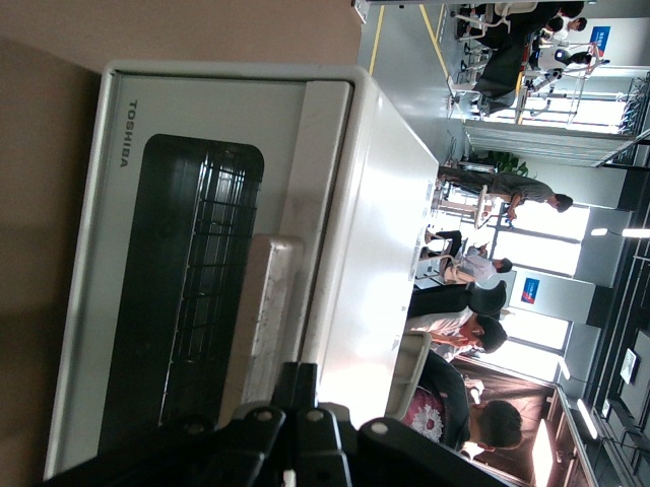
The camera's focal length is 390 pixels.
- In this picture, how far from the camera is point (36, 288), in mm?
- 260 mm
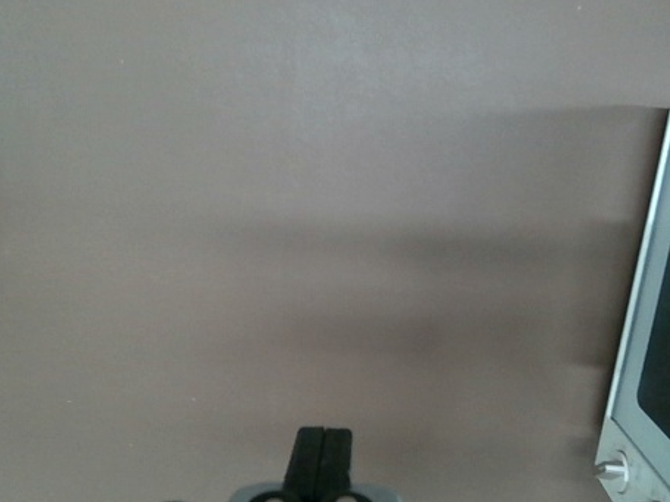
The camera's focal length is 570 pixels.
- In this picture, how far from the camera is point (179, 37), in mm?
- 527 mm
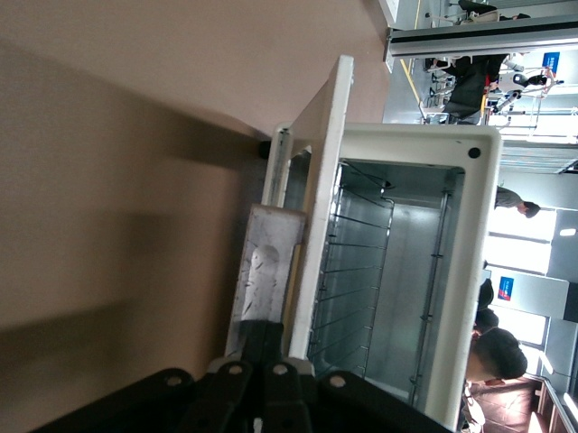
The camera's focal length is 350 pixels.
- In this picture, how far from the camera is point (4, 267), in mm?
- 169 mm
